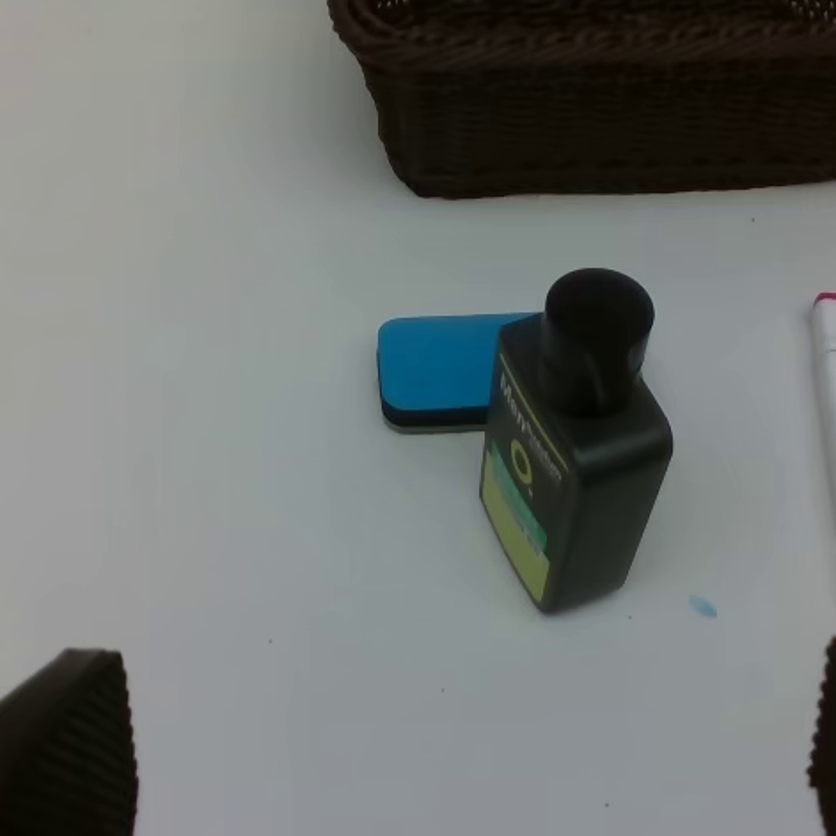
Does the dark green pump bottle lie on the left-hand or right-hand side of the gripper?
right
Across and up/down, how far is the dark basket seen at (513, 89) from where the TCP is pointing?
right: 2.9 cm; up: 2.4 cm
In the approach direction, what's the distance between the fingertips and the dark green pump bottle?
19.4 cm
